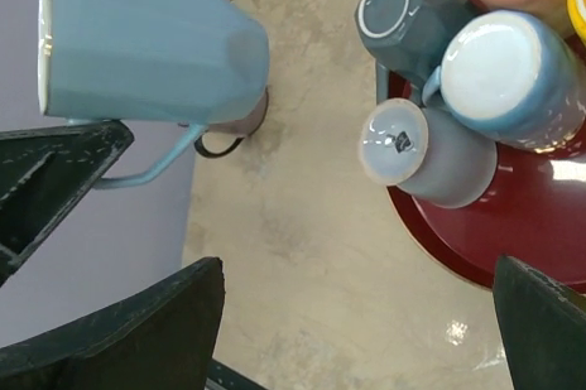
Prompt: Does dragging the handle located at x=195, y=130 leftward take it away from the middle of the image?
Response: yes

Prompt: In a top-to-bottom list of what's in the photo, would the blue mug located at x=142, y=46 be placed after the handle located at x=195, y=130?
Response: no

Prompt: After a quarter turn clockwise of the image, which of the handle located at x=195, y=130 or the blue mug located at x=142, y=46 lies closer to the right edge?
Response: the blue mug

